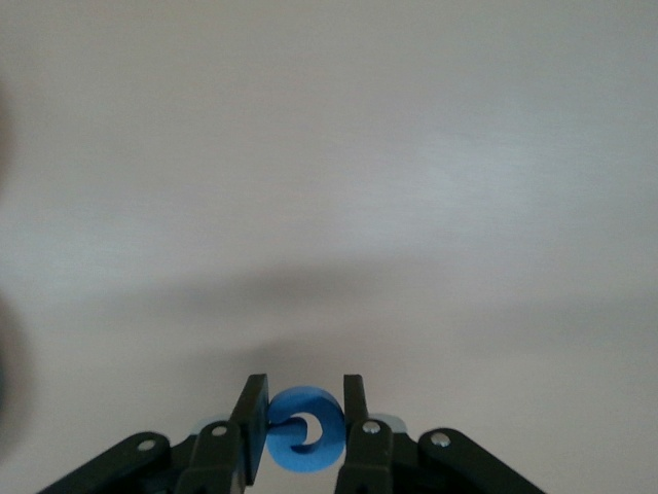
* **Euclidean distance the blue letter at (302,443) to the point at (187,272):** 196 millimetres.
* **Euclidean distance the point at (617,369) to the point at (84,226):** 413 millimetres.
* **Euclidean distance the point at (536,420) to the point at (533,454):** 25 millimetres.
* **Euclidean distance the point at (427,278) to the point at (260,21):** 226 millimetres.
